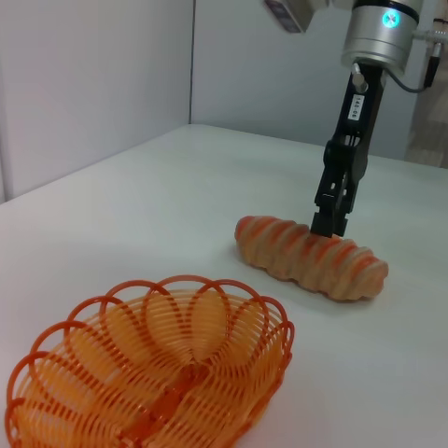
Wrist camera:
(1) How about the bread located at <340, 270>, does it exceed 3.3 in across?
Solution: no
(2) Which object lies further away from the lens, the bread located at <340, 270> or the basket located at <175, 368>?
Solution: the bread
(3) Estimate the actual length of the bread located at <340, 270>. Report lengths in inches.
Solution: 5.3 in
